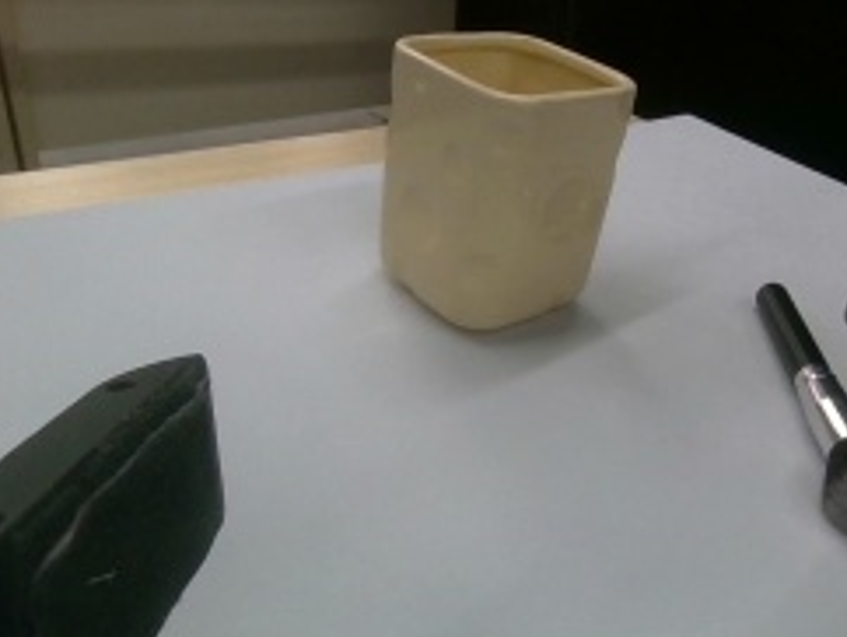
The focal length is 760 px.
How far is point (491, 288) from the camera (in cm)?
31.6
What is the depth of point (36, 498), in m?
0.061
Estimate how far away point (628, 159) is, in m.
0.547
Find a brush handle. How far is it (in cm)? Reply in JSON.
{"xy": [782, 320], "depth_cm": 36.4}
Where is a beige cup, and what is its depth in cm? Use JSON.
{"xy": [509, 117], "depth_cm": 27.5}
